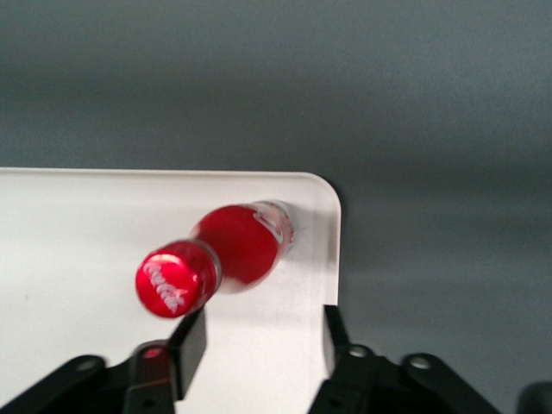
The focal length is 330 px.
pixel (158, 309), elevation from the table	17.6 centimeters
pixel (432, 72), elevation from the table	0.0 centimeters
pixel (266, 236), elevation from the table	10.6 centimeters
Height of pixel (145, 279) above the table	17.5 centimeters
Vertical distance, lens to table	29.6 centimeters
